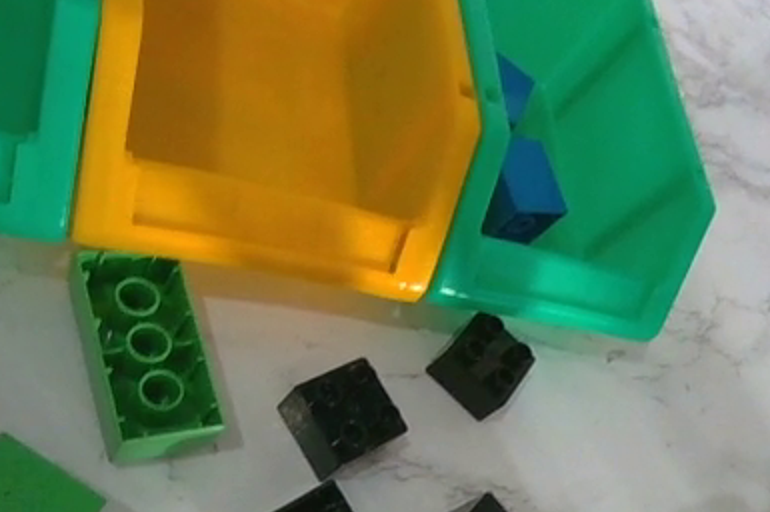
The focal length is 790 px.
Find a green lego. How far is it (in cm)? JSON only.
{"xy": [159, 409], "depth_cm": 23.4}
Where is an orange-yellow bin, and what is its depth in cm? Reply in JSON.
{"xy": [283, 123], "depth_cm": 32.7}
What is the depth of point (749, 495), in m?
0.397
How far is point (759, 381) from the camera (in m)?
0.443
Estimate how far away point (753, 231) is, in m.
0.507
